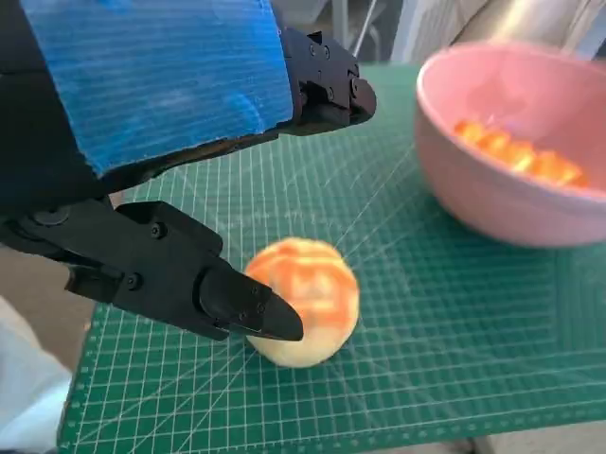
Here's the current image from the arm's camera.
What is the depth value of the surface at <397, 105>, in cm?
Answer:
42.9 cm.
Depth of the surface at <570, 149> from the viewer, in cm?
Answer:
31.0 cm.
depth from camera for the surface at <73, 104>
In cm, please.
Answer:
5.2 cm.
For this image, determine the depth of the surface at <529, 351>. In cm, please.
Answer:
24.1 cm.
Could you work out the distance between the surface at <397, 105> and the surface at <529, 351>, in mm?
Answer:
295 mm.
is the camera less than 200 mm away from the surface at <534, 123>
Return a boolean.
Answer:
False
